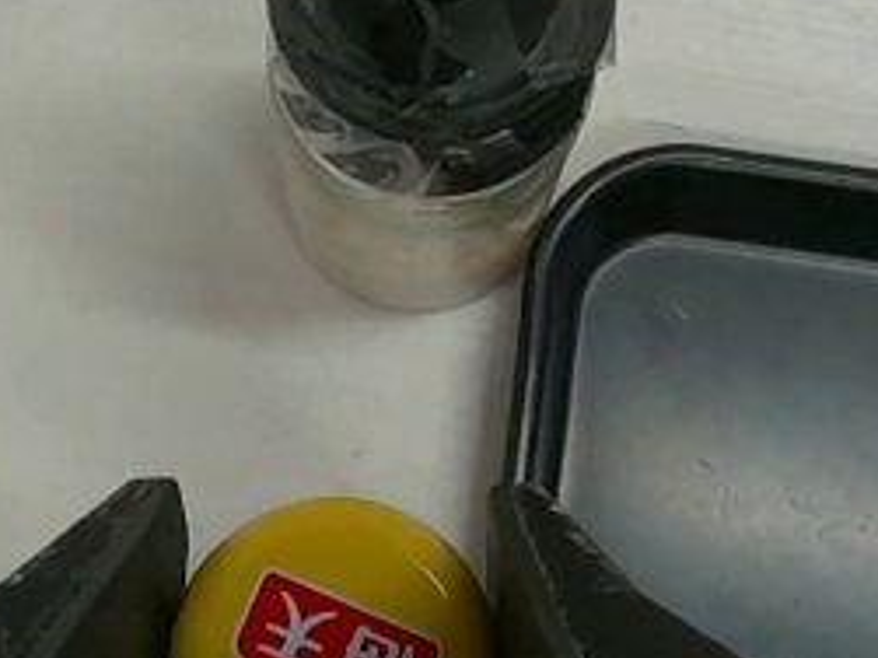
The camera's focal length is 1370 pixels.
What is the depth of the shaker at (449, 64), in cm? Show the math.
Actual span ≈ 5.8 cm
Opposite edges: (271, 64), (603, 64)
Span in pixels = 603 - 271 = 332 px
Distance from the camera = focal length * actual span / span in pixels = 1370 * 5.8 / 332 = 23.9 cm
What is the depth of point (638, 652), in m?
0.095
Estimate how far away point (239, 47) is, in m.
0.349
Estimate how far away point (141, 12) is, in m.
0.350
